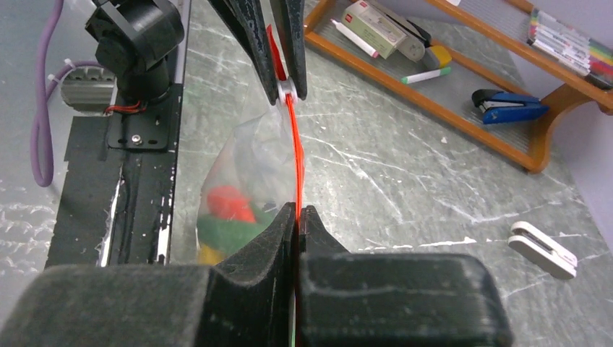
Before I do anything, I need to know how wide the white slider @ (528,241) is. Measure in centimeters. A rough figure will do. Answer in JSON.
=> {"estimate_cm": 5}
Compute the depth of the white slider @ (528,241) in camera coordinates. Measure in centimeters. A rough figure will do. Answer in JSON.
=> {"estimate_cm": 46}
